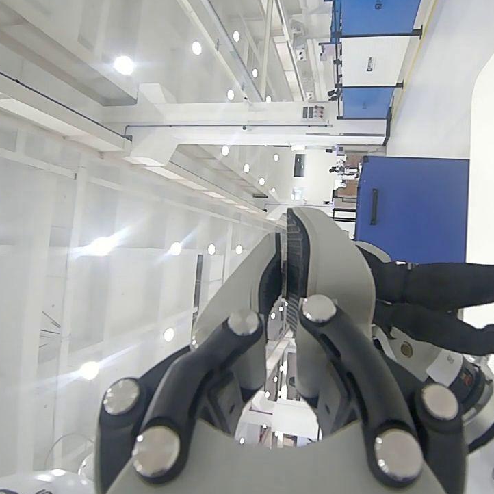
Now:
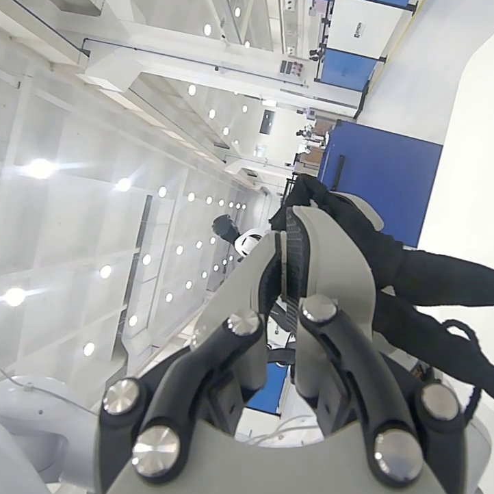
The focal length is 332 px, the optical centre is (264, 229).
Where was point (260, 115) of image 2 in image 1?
[292, 161]
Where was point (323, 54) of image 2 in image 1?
[341, 93]
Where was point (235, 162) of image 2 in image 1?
[275, 209]
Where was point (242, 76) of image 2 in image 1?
[269, 129]
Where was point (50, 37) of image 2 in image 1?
[96, 132]
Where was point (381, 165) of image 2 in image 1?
[417, 190]
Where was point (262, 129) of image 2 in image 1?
[296, 173]
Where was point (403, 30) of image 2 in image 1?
[414, 54]
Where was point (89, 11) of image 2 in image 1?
[126, 102]
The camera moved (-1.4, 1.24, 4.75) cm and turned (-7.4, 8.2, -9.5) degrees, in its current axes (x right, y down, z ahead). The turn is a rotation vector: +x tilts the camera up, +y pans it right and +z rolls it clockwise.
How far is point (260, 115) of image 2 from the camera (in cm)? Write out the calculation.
Match in image 1: (292, 161)
Lens distortion: small
Without the rotation = (292, 161) rotated by (7.4, -8.2, 9.5) degrees = (260, 117)
Shift in y = 117 − 115 = 2 px, too small to triangulate
Depth by eye ≈ 544.2 cm
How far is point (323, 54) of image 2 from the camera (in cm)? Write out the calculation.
Match in image 1: (341, 93)
Lens distortion: small
Without the rotation = (341, 93) rotated by (7.4, -8.2, 9.5) degrees = (321, 56)
Shift in x = 321 − 323 = -2 px, too small to triangulate
Depth by eye ≈ 511.5 cm
